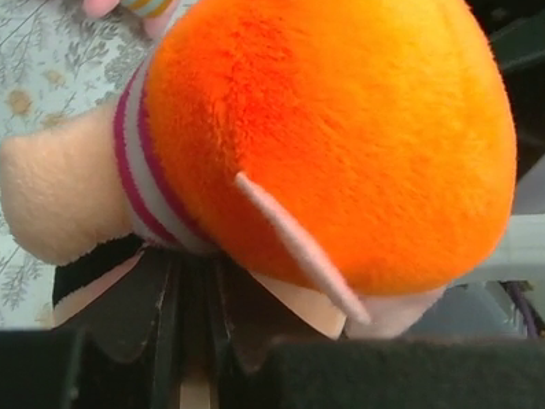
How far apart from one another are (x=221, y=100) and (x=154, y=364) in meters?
0.049

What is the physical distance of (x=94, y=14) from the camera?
1.514 feet

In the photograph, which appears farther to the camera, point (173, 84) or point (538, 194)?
point (538, 194)

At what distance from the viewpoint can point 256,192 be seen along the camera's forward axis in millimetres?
100

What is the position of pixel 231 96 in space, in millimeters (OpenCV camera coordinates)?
(-8, -20, 101)

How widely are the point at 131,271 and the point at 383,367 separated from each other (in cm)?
7.8

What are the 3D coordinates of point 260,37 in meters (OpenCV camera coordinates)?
(-0.002, -0.032, 0.103)

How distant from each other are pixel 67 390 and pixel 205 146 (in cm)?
7.0

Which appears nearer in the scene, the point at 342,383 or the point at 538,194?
the point at 342,383

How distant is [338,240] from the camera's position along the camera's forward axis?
0.109 m

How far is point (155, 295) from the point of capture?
0.093 metres

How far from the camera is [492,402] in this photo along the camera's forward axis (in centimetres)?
3.4

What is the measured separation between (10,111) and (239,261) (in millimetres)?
361

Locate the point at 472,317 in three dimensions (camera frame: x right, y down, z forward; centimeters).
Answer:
(30.0, 17.0, 87.1)

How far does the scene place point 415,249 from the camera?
113mm

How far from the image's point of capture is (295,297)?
0.119 meters

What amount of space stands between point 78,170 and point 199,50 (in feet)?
0.114

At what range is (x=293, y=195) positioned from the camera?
0.103 metres

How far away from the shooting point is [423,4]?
10.8cm

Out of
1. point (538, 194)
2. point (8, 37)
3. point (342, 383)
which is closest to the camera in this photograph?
point (342, 383)

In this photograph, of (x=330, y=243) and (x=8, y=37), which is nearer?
(x=330, y=243)

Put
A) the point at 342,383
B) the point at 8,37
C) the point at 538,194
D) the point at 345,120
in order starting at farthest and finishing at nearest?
the point at 538,194
the point at 8,37
the point at 345,120
the point at 342,383

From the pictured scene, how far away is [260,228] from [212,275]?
0.013m
